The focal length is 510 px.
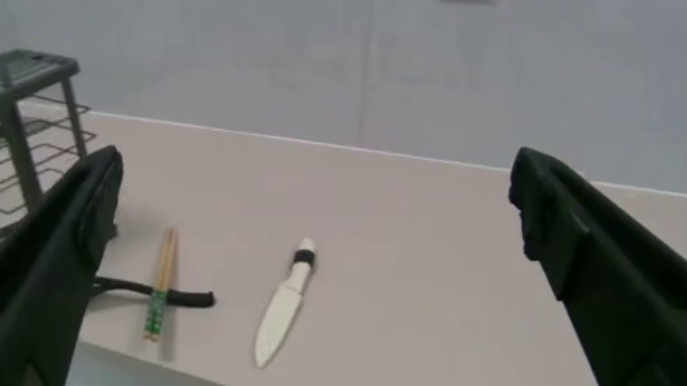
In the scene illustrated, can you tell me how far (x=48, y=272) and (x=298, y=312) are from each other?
434 mm

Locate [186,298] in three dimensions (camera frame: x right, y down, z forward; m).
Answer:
(-0.155, 0.105, 0.486)

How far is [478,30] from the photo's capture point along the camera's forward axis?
0.82 meters

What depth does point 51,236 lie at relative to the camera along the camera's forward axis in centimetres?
8.4

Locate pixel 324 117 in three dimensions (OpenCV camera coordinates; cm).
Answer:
(-3.8, -14.2, 94.4)

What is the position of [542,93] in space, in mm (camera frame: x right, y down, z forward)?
(315, -160, 843)

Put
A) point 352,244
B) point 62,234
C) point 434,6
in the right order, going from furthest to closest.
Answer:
point 434,6 > point 352,244 > point 62,234

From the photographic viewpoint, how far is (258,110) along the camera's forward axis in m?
0.97

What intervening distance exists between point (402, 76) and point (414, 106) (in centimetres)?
5.7

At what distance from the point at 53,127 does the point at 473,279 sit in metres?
0.79

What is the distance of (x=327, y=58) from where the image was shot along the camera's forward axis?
0.89 meters

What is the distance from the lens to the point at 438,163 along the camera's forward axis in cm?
87.2

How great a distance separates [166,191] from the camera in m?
0.70

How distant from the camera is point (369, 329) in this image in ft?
1.60

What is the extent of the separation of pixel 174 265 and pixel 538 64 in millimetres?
636

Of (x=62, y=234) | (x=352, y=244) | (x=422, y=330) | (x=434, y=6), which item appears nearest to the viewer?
(x=62, y=234)

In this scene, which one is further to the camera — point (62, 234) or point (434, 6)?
point (434, 6)

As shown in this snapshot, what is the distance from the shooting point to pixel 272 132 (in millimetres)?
986

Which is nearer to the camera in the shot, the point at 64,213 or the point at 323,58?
the point at 64,213

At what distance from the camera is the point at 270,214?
66.6 centimetres

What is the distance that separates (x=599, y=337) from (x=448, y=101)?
817 millimetres

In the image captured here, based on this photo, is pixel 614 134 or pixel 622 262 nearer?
pixel 622 262

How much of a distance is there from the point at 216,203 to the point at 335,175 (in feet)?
0.66
